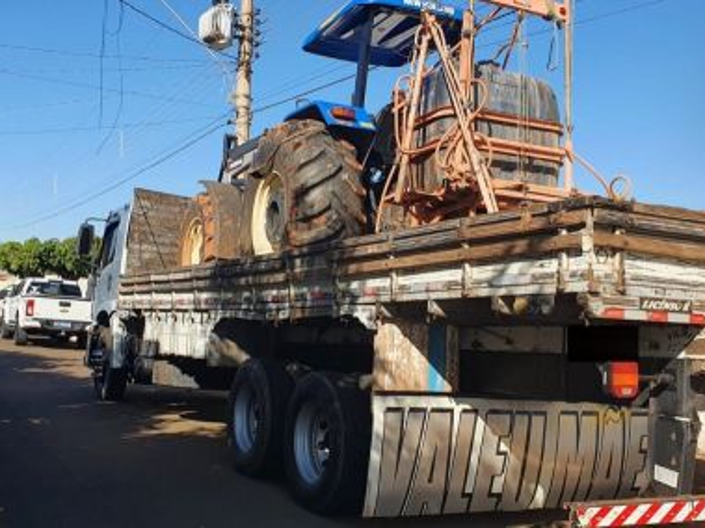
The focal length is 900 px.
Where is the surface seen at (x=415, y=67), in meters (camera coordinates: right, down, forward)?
(0.53, -1.65, 7.55)

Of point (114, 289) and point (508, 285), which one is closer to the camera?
point (508, 285)

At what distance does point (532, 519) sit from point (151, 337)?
5817 mm

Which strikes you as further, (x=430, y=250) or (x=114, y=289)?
(x=114, y=289)

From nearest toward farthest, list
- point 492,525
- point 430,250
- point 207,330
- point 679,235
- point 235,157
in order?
1. point 679,235
2. point 430,250
3. point 492,525
4. point 207,330
5. point 235,157

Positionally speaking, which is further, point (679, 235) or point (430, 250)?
point (430, 250)

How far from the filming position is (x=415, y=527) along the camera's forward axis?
635 cm

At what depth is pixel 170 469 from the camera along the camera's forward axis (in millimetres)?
8249

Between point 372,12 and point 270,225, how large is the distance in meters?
2.34

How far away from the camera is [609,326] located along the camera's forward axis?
5000 mm

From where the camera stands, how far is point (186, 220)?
11.8 meters

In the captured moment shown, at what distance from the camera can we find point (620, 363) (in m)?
4.80

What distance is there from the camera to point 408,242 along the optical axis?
221 inches

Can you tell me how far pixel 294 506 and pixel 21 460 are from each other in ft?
10.1

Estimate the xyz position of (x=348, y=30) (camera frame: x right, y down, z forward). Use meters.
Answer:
(-0.04, -2.49, 9.60)

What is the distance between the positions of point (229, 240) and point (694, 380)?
20.6 ft

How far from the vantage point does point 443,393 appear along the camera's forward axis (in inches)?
236

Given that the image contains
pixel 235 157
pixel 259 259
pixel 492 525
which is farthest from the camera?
pixel 235 157

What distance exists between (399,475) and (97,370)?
29.1 ft

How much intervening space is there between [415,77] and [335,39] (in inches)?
113

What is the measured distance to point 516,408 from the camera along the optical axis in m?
5.95

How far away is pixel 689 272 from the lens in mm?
4677

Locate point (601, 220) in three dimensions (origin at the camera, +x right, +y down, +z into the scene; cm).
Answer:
(119, -21, 429)
